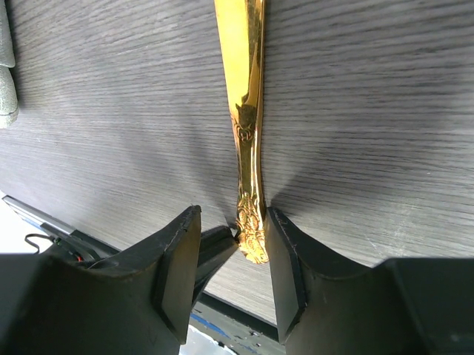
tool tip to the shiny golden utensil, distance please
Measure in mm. 91
